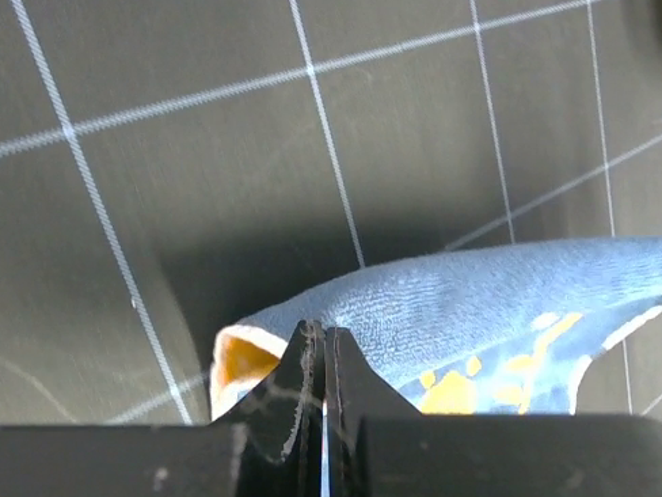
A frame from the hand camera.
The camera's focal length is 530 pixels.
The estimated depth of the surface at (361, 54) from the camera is 0.253 m.
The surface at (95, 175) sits 0.196 m from the camera.
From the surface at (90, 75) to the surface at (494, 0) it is 0.217 m.
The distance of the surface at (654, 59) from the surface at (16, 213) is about 0.417 m.
